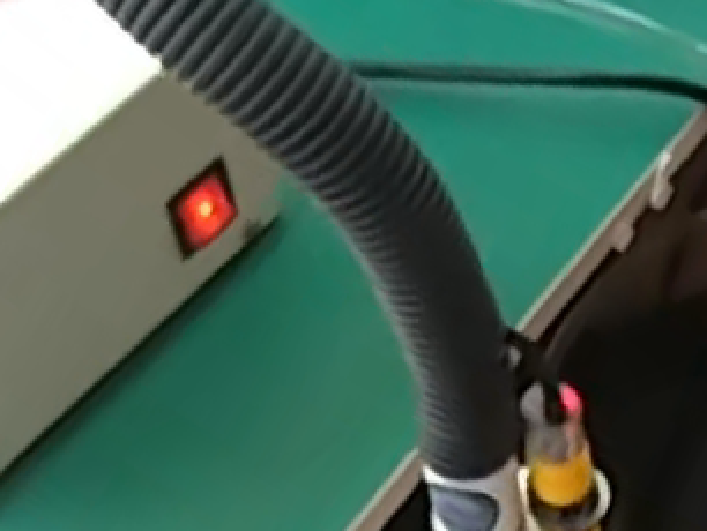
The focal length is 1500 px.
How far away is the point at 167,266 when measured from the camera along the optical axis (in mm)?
502

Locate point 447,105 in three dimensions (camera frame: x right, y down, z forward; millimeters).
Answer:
(36, -62, 570)

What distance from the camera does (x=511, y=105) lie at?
565 millimetres

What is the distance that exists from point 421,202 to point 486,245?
0.245 metres

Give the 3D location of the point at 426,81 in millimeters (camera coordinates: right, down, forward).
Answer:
(28, -70, 565)

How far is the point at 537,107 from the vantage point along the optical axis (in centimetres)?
56.4

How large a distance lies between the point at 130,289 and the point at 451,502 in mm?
135

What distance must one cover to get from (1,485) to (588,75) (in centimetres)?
25.4

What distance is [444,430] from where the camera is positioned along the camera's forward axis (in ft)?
1.349

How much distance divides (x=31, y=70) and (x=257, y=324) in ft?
0.423

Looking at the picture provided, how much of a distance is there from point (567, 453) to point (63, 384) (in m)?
0.172

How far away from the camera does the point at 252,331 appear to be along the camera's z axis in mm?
549

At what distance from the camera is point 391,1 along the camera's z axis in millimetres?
551

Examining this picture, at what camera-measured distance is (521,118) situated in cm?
56.8

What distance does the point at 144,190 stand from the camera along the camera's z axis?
486 millimetres

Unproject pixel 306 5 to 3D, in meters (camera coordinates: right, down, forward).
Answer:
(-0.018, -0.097, 0.554)

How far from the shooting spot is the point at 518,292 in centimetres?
61.1
